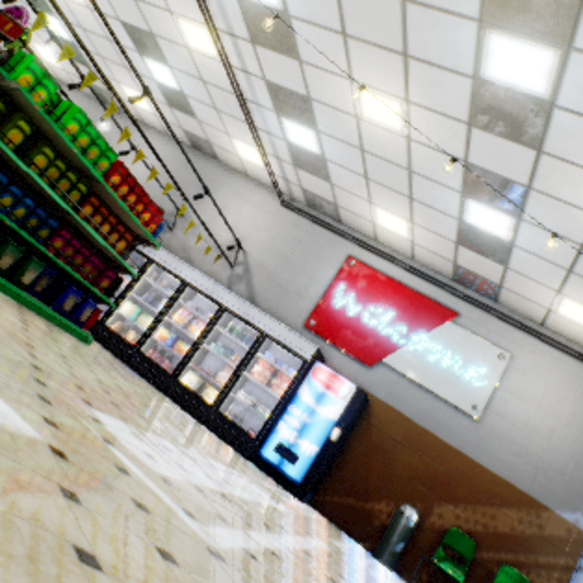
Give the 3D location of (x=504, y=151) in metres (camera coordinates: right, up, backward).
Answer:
(2.72, 1.83, -7.50)

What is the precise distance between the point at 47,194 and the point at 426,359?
756cm

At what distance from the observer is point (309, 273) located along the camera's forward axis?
12.9 metres

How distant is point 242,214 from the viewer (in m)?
13.8

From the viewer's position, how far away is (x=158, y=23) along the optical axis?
981 centimetres

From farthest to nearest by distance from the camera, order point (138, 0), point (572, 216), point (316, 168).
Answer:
point (316, 168), point (138, 0), point (572, 216)

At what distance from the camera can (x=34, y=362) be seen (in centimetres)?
430

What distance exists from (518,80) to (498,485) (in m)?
7.27

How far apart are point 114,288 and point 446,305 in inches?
252

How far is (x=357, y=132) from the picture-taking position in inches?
363

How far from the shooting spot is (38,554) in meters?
1.61

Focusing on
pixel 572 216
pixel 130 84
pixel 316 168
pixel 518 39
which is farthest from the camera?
pixel 130 84

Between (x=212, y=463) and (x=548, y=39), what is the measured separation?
542cm

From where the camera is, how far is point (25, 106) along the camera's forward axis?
6725 mm

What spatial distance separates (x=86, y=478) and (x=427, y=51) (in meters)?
5.90

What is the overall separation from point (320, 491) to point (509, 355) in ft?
13.9

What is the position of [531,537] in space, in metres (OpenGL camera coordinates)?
(3.85, -3.81, -10.62)

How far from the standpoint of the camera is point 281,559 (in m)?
4.10

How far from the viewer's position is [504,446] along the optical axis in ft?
36.5

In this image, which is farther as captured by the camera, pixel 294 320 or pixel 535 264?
pixel 294 320

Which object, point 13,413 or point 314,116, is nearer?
point 13,413

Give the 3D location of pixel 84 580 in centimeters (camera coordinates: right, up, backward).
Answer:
(-54, -72, -168)

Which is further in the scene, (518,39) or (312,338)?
(312,338)
